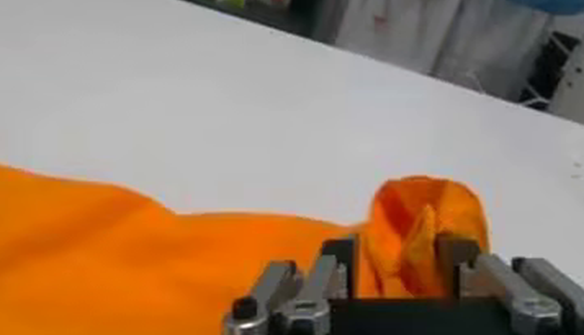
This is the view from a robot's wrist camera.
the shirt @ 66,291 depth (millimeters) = 264
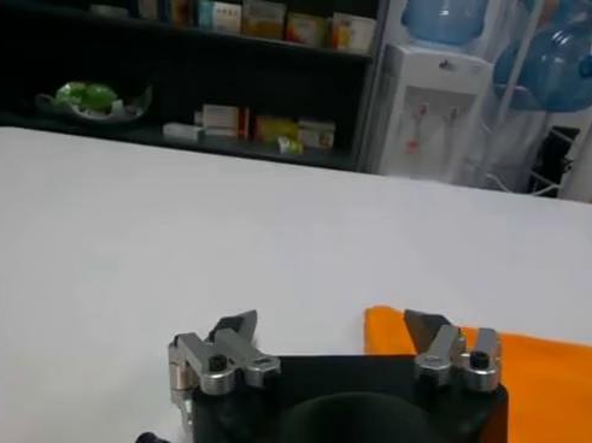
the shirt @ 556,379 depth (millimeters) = 223
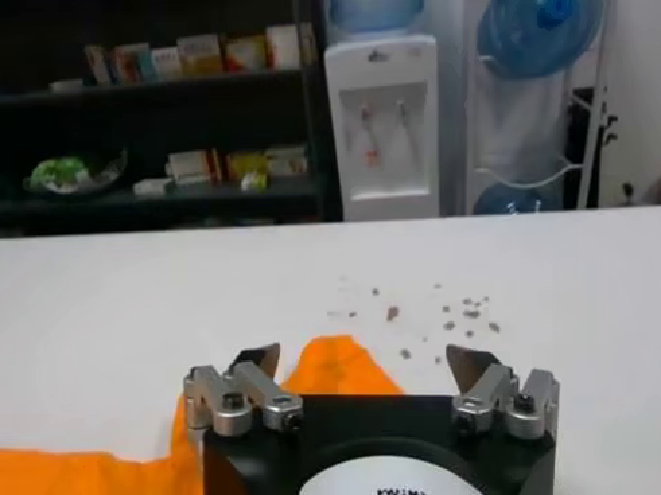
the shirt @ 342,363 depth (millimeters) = 268
